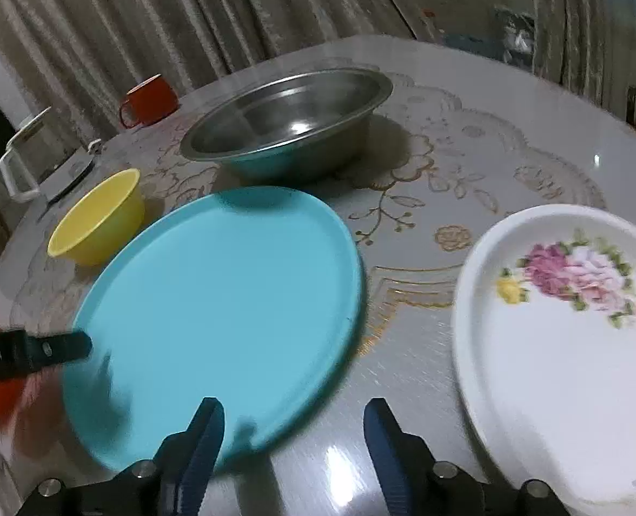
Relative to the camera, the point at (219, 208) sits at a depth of 0.241 m.
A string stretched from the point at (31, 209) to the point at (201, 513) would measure 0.793 m.
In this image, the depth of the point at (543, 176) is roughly 0.194 m.
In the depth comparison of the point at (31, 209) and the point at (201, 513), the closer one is the point at (201, 513).
